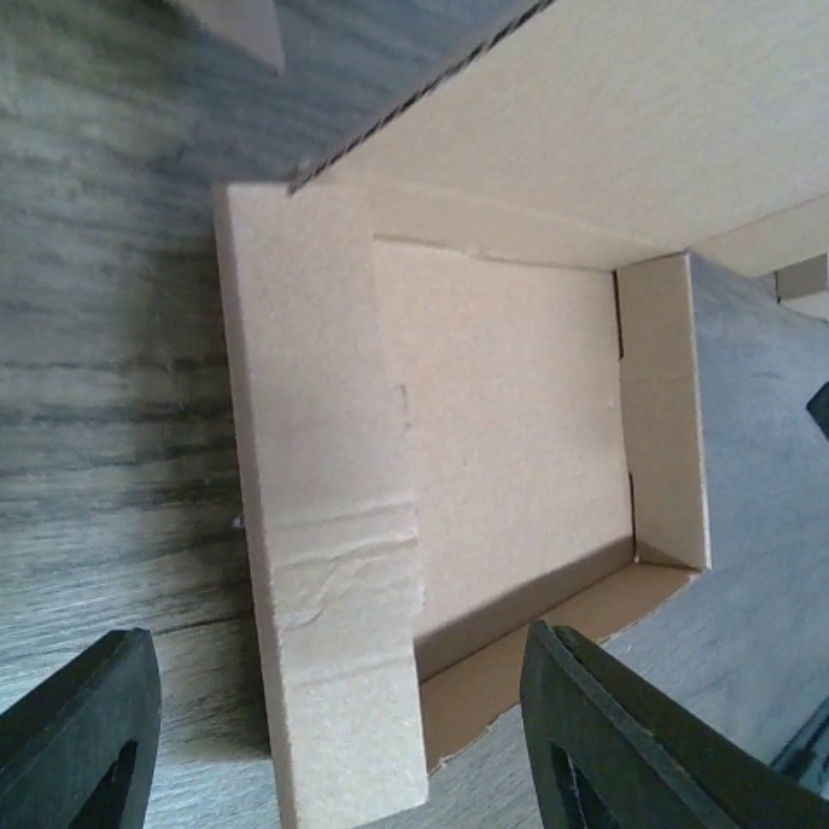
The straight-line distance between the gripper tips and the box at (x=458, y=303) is 15 centimeters.
